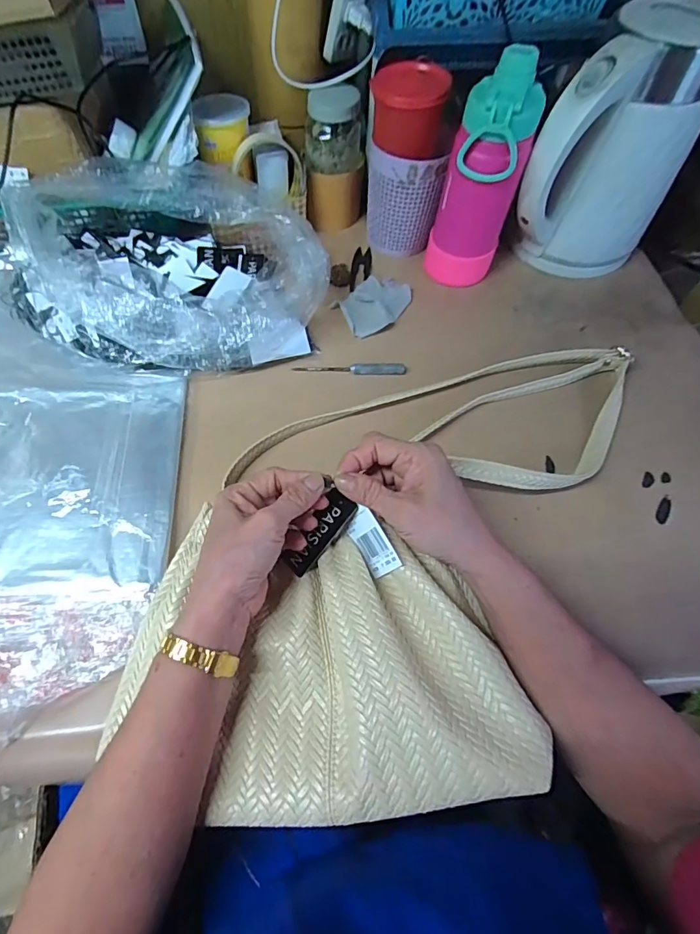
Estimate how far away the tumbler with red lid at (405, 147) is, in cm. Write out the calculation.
Edge pixels: (413, 60), (401, 257)
Real span ≈ 22.3 cm
Span in pixels = √((413 − 401)² + (257 − 60)²) = 197 px
Focal length ≈ 460 px
Distance from the camera = focal length × real span / span in pixels = 460 × 22.3 / 197 = 52.1 cm
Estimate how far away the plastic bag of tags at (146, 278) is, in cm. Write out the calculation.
Edge pixels: (8, 250), (330, 270)
Real span ≈ 33.7 cm
Span in pixels = √((330 − 8)² + (270 − 250)²) = 323 px
Distance from the camera = focal length × real span / span in pixels = 460 × 33.7 / 323 = 48.0 cm
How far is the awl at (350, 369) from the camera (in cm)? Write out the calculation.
Edge pixels: (292, 369), (407, 369)
Real span ≈ 12.4 cm
Span in pixels = 407 − 292 = 115 px
Distance from the camera = focal length × real span / span in pixels = 460 × 12.4 / 115 = 49.6 cm
